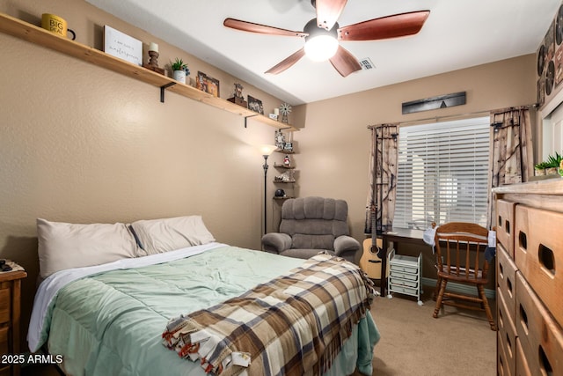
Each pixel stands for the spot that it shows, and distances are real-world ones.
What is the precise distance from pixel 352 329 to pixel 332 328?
1.05 ft

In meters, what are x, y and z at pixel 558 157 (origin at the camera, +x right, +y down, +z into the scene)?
(2.02, -0.22, 1.89)

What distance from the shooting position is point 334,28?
1988 mm

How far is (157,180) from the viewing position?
2.73 meters

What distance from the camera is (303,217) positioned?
375cm

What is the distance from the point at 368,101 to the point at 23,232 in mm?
4105

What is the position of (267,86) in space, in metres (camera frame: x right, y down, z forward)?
(-0.20, -1.52, 3.88)

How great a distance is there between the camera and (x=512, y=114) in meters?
2.85

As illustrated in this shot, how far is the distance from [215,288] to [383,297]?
7.91 feet

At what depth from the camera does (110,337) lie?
114 centimetres

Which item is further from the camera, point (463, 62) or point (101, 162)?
point (463, 62)

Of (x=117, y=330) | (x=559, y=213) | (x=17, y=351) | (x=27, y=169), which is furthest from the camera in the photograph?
(x=27, y=169)

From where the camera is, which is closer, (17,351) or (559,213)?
(559,213)

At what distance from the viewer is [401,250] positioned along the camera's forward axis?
3580 millimetres

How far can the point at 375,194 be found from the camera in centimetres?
367

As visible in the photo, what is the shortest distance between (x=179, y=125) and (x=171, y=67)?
608 mm

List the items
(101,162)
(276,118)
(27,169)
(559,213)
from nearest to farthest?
(559,213), (27,169), (101,162), (276,118)

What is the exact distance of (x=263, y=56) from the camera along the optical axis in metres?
3.00

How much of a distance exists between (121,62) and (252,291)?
2.21 metres

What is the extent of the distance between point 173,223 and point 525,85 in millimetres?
4082

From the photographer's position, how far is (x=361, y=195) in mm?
3926

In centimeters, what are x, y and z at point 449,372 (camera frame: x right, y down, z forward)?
(118, 129, 182)
